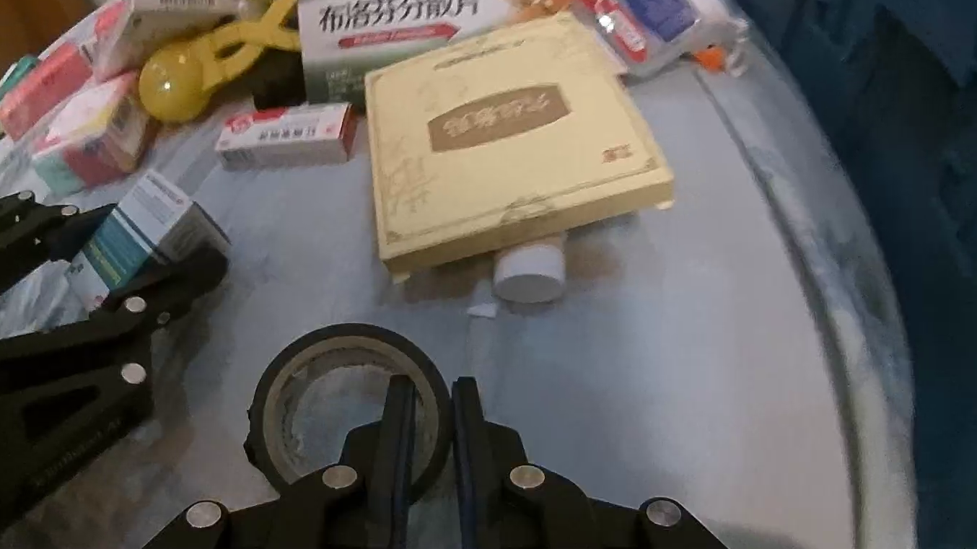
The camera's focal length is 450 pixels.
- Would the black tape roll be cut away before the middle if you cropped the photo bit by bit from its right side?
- No.
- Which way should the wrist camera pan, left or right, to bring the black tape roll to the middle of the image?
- Left.
